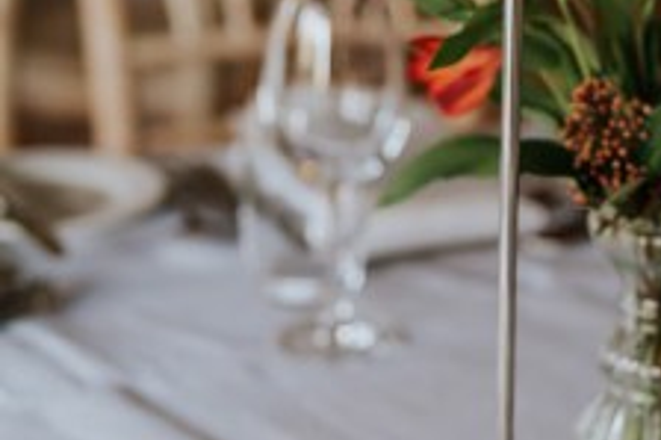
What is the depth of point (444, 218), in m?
1.593
